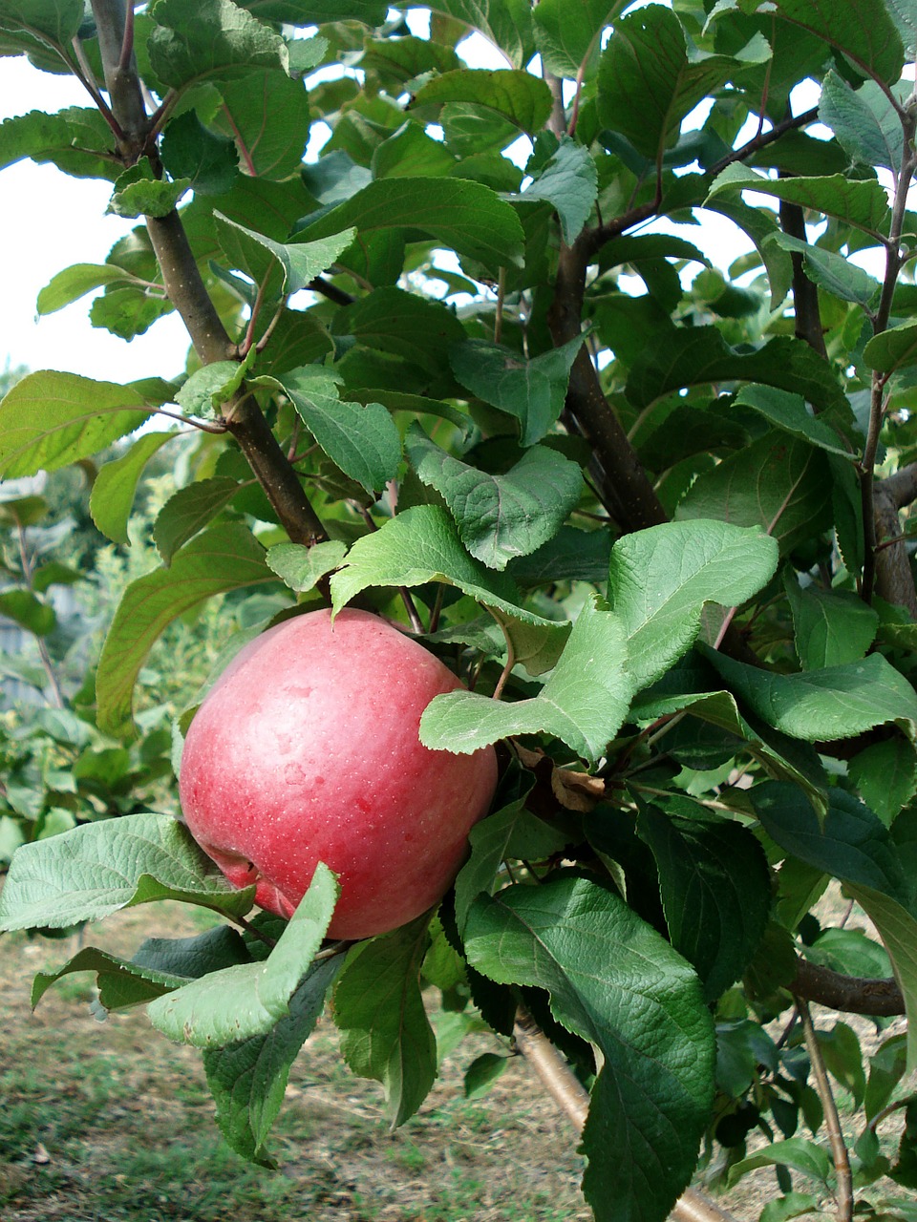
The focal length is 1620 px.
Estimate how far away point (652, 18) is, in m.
0.490
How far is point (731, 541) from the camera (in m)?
0.428
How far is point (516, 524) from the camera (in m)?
0.437
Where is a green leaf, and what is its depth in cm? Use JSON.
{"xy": [422, 563], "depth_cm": 40.9}
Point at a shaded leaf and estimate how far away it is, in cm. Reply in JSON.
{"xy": [433, 215], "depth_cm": 46.7}
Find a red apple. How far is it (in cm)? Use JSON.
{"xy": [331, 771], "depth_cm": 41.1}
